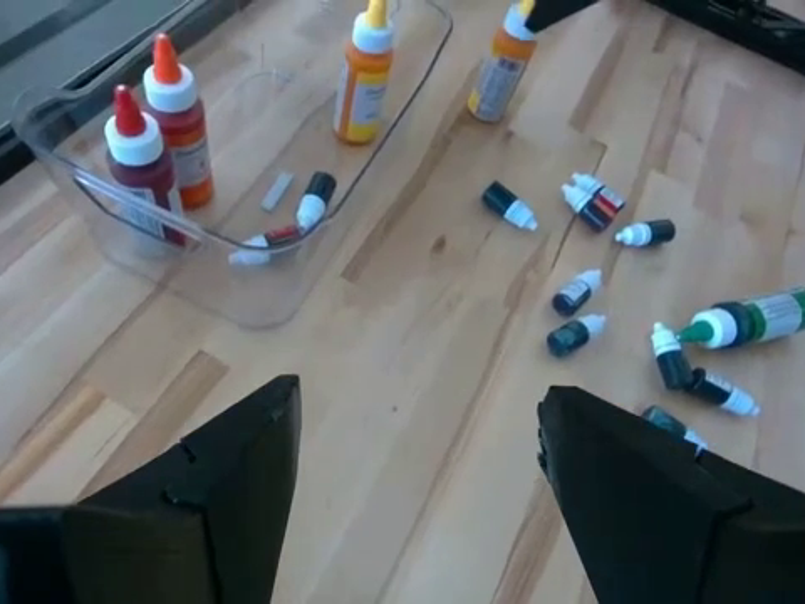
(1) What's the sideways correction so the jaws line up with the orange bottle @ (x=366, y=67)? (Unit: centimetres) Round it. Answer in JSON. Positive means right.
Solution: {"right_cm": -2}
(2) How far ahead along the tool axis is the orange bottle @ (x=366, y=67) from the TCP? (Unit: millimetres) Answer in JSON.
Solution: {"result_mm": 315}
